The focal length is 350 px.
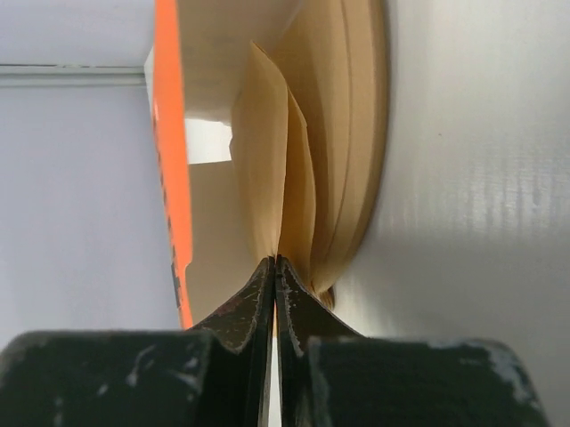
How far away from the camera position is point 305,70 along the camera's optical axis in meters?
0.119

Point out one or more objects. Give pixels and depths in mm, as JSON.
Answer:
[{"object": "coffee filter", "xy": [265, 169], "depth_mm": 135}]

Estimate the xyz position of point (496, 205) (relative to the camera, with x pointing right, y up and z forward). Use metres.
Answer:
(0.048, 0.003, 0.078)

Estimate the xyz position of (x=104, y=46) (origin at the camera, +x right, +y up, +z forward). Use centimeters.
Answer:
(-26.1, 24.6, 50.0)

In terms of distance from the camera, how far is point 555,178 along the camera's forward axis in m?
0.067

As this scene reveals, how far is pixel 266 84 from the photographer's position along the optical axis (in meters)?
0.124

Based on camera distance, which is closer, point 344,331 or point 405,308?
point 344,331

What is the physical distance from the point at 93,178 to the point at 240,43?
64.9cm

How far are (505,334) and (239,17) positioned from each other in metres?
0.123

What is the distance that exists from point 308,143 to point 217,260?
60 mm

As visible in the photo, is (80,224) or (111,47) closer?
(111,47)

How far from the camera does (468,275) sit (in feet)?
0.289

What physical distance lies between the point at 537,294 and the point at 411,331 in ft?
0.145

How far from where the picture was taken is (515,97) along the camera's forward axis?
71mm

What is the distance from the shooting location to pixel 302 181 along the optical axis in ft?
0.414

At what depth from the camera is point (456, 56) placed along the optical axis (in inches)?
3.17

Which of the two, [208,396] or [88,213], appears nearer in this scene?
[208,396]

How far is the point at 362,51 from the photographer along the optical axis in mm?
99
